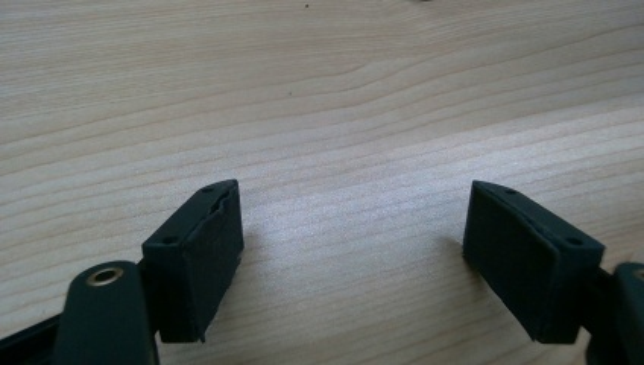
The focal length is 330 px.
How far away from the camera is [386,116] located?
133mm

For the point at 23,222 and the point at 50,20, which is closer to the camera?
the point at 23,222

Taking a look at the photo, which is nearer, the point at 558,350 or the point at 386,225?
the point at 558,350

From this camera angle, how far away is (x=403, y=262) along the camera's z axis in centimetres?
10.4

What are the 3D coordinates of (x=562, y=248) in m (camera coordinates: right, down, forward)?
(0.045, 0.012, 0.061)

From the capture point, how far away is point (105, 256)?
0.344 ft

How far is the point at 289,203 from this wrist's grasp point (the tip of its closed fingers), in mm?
21

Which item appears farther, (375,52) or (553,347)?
(375,52)

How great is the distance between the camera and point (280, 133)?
5.06 inches

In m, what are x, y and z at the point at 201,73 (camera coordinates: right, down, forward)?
(-0.053, -0.048, 0.144)

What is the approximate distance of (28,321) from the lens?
3.76 inches

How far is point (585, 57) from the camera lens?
150 mm

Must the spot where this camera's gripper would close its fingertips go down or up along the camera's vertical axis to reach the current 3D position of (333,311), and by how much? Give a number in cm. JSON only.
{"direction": "down", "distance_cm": 3.0}

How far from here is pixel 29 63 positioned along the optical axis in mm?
147

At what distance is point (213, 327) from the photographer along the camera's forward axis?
9.5 cm

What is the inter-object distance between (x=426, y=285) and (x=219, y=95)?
108 millimetres

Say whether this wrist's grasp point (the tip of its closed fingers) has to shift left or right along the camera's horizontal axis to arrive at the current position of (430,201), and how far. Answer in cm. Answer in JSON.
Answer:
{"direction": "right", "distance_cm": 2.8}

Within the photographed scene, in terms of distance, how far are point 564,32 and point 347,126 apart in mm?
122

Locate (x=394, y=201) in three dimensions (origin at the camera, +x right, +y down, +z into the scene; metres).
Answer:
(0.025, 0.006, 0.114)

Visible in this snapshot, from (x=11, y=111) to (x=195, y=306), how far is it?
5.24 inches

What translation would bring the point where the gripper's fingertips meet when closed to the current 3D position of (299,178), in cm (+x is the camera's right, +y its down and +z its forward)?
(-1.8, -0.9, 0.5)

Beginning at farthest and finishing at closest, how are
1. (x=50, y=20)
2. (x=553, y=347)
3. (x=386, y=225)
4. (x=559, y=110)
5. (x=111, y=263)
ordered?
(x=50, y=20), (x=559, y=110), (x=386, y=225), (x=553, y=347), (x=111, y=263)

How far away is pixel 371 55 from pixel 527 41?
75 mm

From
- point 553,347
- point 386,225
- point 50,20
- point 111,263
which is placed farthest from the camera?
point 50,20

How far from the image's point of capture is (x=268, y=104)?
13.5 cm

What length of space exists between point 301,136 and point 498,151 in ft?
0.247

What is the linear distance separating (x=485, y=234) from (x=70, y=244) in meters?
0.126
